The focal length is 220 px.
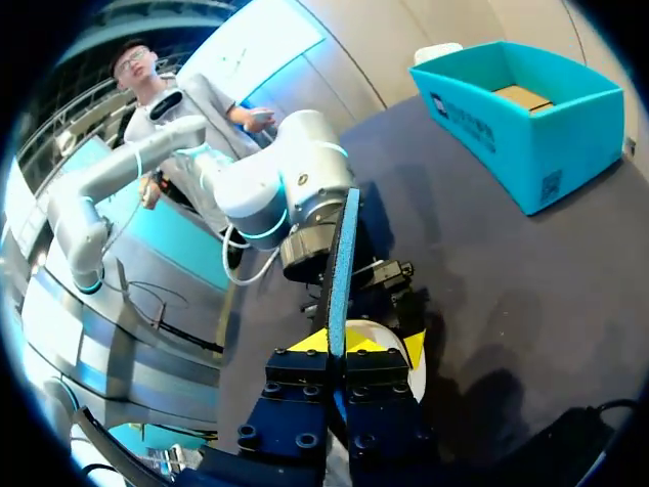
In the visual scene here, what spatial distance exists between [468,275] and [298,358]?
220mm

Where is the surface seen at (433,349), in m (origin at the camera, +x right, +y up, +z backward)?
(0.118, -0.116, -0.193)

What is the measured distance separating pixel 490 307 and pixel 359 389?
196 mm

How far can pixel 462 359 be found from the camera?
166 millimetres

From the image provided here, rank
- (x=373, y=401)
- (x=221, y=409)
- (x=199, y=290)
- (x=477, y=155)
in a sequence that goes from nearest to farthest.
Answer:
(x=373, y=401), (x=477, y=155), (x=221, y=409), (x=199, y=290)

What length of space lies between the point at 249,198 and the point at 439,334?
294mm

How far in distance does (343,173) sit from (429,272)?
0.16 m

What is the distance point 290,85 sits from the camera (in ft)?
4.65

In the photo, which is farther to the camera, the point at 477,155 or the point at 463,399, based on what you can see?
the point at 477,155

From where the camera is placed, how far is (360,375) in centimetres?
7.2

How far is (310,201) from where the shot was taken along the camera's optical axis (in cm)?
23.9

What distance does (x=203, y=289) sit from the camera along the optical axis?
2204mm

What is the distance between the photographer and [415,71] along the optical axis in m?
0.30

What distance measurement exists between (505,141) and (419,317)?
0.22 meters

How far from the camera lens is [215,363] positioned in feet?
2.35

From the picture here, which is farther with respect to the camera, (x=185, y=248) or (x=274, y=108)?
(x=185, y=248)

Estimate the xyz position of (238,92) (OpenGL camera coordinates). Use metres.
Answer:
(-0.673, 1.141, -1.244)

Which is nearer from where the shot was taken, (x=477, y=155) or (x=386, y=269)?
(x=386, y=269)

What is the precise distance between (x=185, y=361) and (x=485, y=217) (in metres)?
0.93

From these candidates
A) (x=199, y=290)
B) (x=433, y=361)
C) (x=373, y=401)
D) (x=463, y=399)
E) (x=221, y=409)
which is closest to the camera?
(x=373, y=401)

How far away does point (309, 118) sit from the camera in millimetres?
290

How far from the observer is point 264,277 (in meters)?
0.49

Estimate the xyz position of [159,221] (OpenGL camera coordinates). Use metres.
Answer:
(-1.924, 0.267, -1.955)
